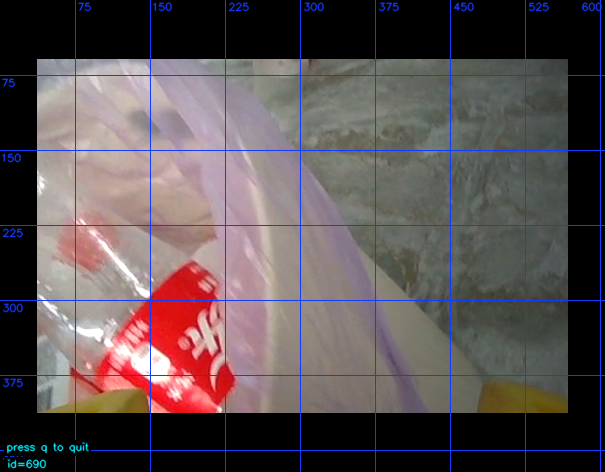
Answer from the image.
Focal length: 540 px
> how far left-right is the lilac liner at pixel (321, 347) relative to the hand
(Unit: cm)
0.2 centimeters to the right.
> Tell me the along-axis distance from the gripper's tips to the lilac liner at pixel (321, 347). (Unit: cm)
Roughly 3.0 centimeters.
